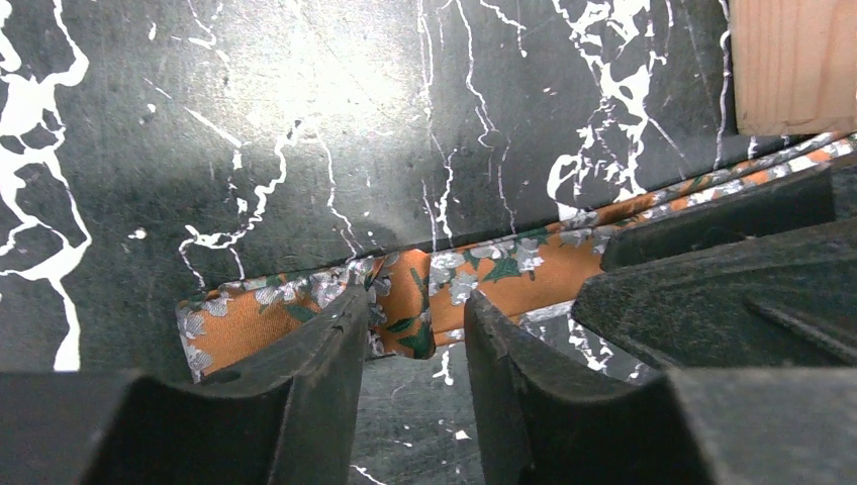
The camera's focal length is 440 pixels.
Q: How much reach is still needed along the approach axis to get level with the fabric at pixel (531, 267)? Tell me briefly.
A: 2.5 cm in the pointing direction.
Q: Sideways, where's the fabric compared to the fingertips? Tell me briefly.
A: 4.7 cm to the right or so.
